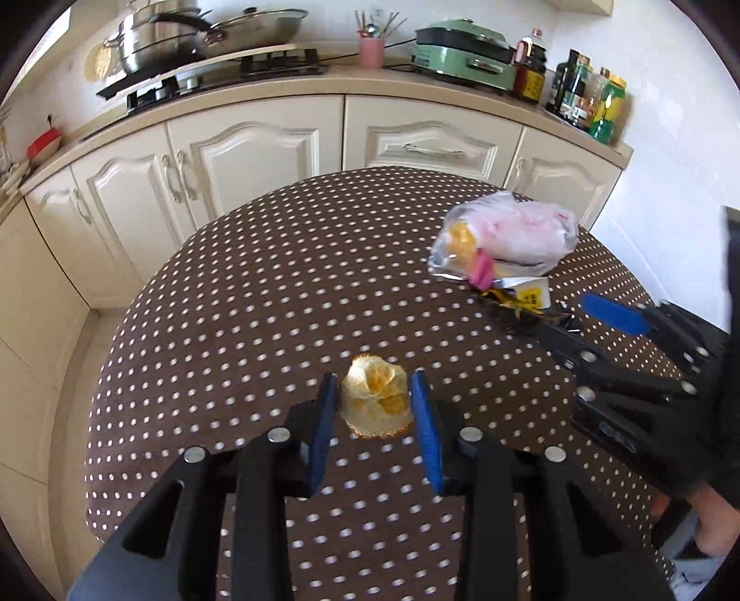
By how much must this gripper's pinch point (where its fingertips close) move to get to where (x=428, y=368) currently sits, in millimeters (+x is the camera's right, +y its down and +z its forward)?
(33, 0, 30)

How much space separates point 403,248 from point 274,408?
0.15 meters

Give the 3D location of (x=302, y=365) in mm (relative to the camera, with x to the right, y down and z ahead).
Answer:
(-39, 32, 156)

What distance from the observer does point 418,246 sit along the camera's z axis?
0.23 meters

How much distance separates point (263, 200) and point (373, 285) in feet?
0.51

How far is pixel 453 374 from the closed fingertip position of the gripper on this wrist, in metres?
0.06

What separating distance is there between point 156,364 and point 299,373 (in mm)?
99

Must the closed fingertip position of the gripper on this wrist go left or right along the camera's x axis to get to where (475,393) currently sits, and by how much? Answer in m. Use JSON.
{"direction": "right", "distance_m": 0.060}

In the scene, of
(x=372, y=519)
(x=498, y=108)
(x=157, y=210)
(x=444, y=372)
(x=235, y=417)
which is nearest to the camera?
(x=372, y=519)

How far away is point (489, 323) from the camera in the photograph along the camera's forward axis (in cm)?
18.4

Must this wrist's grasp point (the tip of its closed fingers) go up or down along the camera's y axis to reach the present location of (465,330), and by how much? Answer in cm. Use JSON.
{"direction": "up", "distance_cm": 2.1}

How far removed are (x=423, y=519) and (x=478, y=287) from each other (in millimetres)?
145

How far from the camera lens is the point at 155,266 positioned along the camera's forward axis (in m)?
0.73

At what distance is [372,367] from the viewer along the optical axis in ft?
0.39

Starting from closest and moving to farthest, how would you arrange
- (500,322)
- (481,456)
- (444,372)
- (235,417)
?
1. (481,456)
2. (235,417)
3. (444,372)
4. (500,322)

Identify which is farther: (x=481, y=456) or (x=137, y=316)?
(x=137, y=316)

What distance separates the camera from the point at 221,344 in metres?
0.16

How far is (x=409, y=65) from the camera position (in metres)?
0.69

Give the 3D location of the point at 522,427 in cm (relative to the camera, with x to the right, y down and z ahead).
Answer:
(8.8, 6.9, 14.0)

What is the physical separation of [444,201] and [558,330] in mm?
186

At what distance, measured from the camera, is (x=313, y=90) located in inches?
16.52

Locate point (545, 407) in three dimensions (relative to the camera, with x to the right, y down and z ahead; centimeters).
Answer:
(10.8, 6.2, 14.7)

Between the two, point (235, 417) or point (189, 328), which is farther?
point (189, 328)

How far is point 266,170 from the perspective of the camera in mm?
558

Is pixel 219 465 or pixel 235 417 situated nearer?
pixel 219 465

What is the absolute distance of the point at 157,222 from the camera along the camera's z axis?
1.998 ft

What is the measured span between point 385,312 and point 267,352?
77 millimetres
